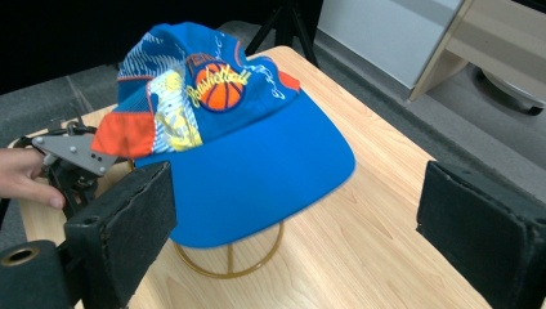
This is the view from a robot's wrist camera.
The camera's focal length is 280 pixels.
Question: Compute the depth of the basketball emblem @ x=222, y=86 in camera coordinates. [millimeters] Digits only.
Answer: 182

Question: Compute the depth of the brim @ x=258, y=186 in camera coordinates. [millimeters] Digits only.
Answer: 161

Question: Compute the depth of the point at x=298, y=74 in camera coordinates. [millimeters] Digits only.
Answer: 634

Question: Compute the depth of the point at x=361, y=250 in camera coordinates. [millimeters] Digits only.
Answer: 390

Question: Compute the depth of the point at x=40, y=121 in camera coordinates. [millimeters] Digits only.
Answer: 1272

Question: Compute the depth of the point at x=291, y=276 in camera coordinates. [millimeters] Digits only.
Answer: 364

